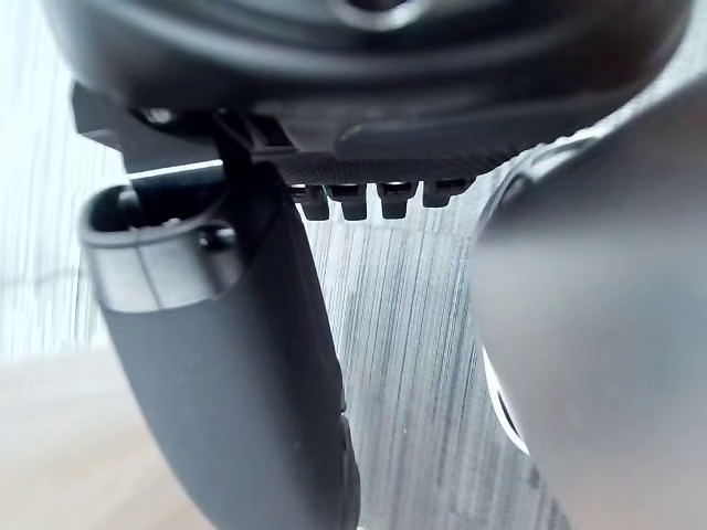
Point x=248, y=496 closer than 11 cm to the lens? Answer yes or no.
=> yes
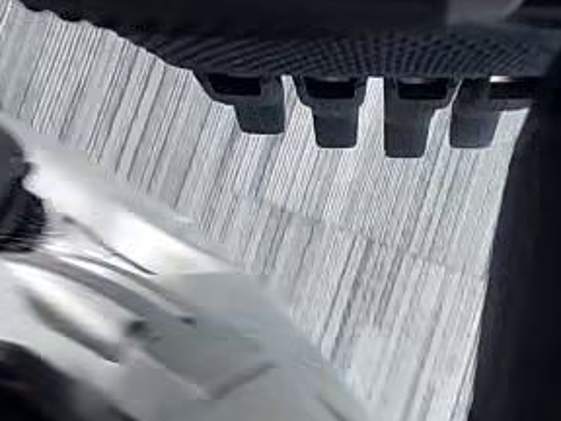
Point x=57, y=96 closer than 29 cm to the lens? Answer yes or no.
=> no
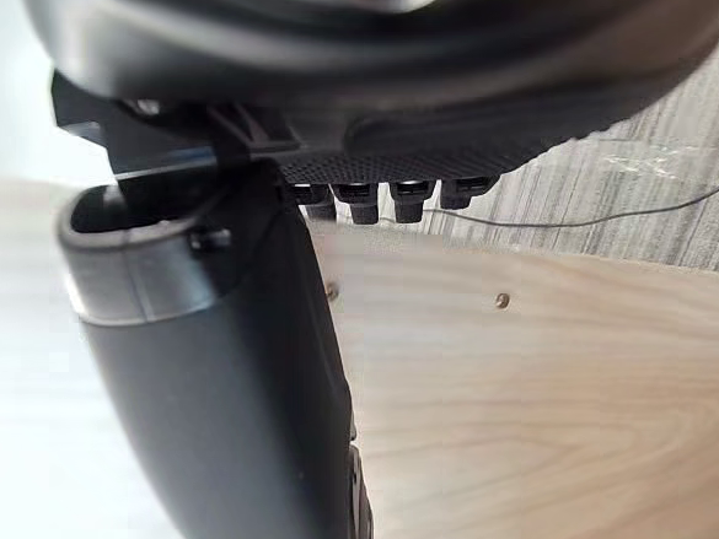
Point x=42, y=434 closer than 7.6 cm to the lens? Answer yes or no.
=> no
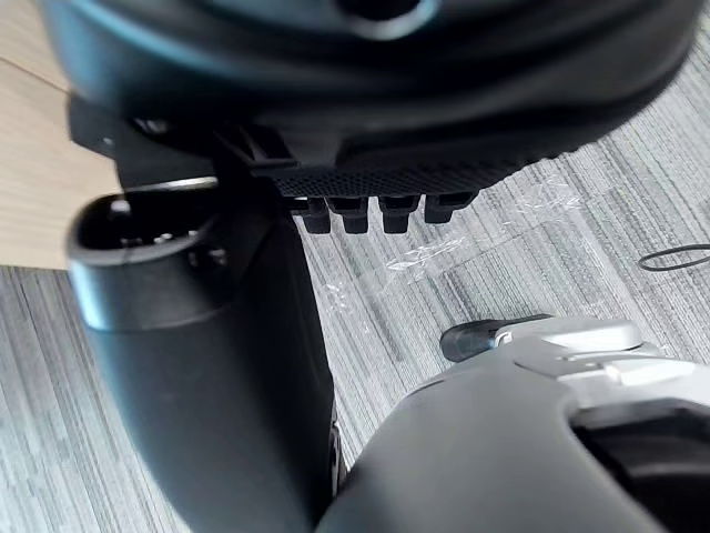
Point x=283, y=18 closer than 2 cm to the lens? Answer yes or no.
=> no
